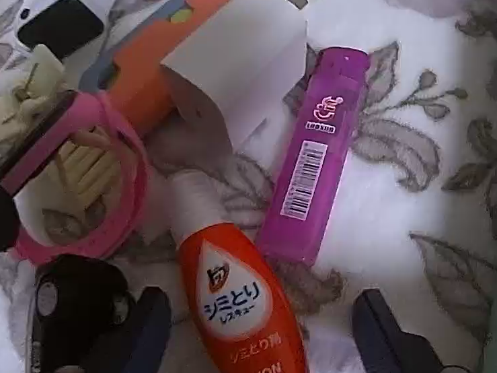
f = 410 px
Query: If the white block seen at <244, 63> were turned to face the pink watch seen at <89, 178>, would it be facing to the right or left in the photo?
A) right
B) left
Result: B)
Query: After applying np.flipud to the image, which would appear higher, the purple lighter or the orange LION bottle seen at <241, 306>?
A) the orange LION bottle
B) the purple lighter
Result: A)
Query: If an outpainting tool extended the scene outward past the white watch seen at <69, 9>, away from the purple lighter, which border would grow, right or left?
A) left
B) right
Result: A)
Query: Would turning the camera right swing it away from or toward the black toy car?
A) toward
B) away from
Result: B)
Query: To move the view from the orange LION bottle seen at <241, 306> over to the black toy car, should the camera pan right or left?
A) right
B) left
Result: B)
Query: Which way, right or left in the camera view, would the purple lighter need to slide to close the horizontal gap with the white watch seen at <69, 9>?
A) right
B) left
Result: B)
